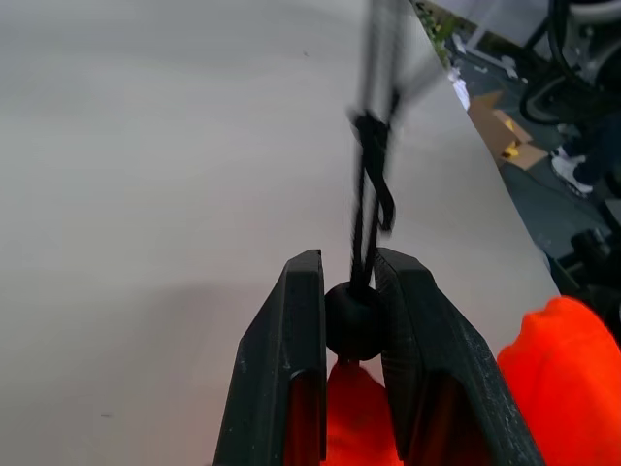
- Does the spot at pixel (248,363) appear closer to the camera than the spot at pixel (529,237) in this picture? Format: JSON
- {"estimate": true}
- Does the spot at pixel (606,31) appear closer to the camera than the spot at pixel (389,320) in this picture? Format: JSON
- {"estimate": false}
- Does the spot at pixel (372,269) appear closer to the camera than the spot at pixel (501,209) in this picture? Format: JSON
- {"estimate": true}
